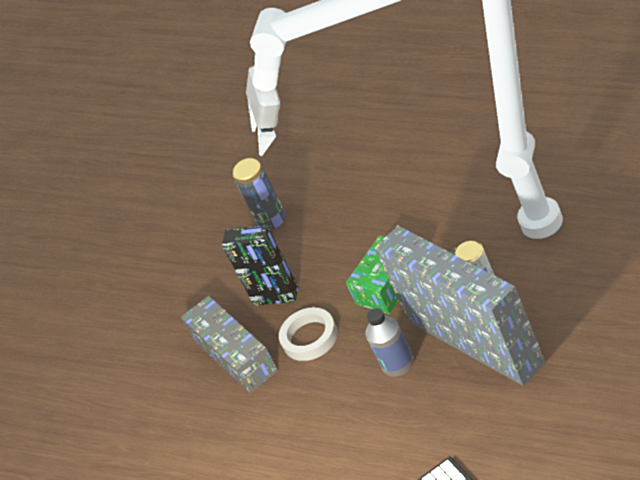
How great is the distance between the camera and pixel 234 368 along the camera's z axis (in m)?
4.057

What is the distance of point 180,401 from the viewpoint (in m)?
4.140

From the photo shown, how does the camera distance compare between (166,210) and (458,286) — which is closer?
(458,286)

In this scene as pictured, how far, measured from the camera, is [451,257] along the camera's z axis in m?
3.867

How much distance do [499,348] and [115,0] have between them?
5.153 feet

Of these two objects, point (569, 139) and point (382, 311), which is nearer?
point (382, 311)

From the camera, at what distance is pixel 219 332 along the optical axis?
4124 mm

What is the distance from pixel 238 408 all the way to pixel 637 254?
770 mm

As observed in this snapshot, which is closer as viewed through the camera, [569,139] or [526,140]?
[526,140]

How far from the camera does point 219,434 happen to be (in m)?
4.055

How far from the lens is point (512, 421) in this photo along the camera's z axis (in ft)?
12.653

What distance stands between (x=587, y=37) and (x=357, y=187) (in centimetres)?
54.9

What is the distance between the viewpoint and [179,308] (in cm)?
430.4

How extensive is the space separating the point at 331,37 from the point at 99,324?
817mm

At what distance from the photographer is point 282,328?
13.604ft

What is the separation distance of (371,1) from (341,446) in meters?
0.780

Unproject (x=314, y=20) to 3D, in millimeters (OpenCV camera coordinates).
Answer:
(-9, -377, 3869)

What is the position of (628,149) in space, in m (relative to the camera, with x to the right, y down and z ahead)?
(0.576, -0.169, 4.199)

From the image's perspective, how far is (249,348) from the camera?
13.362 ft

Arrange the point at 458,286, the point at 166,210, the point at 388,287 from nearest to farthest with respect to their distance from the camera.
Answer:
1. the point at 458,286
2. the point at 388,287
3. the point at 166,210

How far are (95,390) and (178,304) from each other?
23.4 cm

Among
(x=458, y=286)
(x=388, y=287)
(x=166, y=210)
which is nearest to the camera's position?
(x=458, y=286)

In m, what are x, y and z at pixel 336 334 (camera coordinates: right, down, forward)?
(0.030, 0.173, 4.121)
